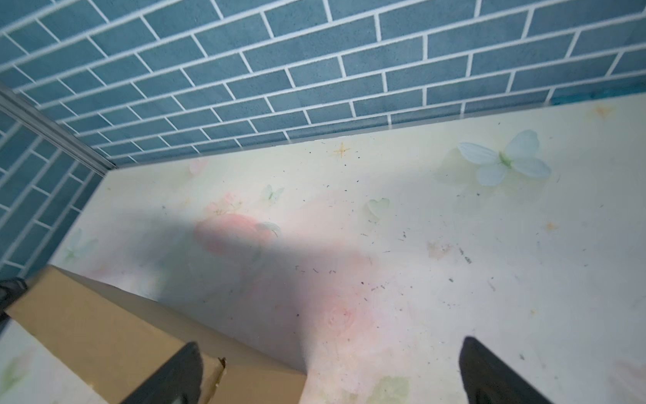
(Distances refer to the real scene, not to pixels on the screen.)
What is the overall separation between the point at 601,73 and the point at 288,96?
0.481m

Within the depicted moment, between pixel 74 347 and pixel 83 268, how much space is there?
438 mm

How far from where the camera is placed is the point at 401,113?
1.578 feet

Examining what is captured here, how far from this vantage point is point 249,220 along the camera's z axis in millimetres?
465

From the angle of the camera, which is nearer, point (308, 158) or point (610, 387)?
point (610, 387)

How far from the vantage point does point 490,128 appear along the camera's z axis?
0.406m

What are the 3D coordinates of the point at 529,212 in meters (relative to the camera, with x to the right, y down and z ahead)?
(0.262, 0.012, 0.325)

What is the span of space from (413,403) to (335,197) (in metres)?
0.269

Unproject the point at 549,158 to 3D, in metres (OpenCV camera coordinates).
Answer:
(0.312, -0.057, 0.353)

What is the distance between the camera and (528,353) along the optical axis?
0.257 meters

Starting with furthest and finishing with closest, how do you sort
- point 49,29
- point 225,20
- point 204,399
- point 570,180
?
point 49,29 > point 225,20 > point 570,180 > point 204,399

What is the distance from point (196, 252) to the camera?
46.4cm

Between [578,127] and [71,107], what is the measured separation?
3.143 feet

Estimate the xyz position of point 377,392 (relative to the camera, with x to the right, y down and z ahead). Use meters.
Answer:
(0.059, 0.193, 0.280)

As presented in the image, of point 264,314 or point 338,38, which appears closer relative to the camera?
point 264,314

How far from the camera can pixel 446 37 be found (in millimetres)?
366

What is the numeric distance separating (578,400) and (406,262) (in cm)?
19.0

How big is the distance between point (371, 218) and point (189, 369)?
1.075 ft

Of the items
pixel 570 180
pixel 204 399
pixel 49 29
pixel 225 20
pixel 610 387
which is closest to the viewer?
pixel 204 399

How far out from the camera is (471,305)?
0.965 ft

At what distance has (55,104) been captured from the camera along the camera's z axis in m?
0.590

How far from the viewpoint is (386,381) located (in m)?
0.282

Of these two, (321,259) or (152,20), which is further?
(152,20)
